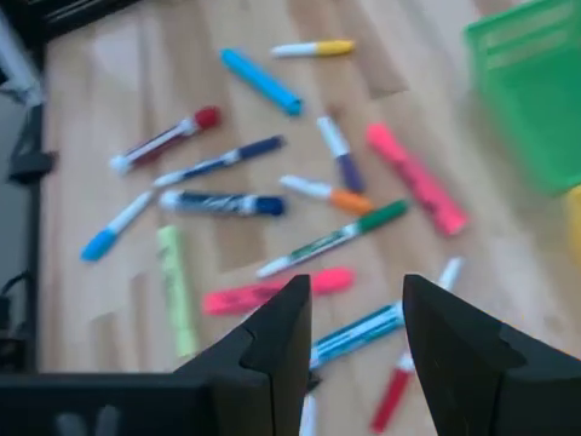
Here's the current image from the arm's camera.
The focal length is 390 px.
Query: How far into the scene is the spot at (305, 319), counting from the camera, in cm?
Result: 8.7 cm.
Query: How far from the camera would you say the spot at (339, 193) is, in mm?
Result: 334 mm.
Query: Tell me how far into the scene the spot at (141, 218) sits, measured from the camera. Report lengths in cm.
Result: 39.9 cm.
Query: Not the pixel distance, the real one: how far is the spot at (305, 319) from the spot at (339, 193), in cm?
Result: 25.4 cm.
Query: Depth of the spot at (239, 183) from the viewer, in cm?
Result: 38.1 cm.
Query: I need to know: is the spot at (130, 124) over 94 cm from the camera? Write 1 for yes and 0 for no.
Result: 0
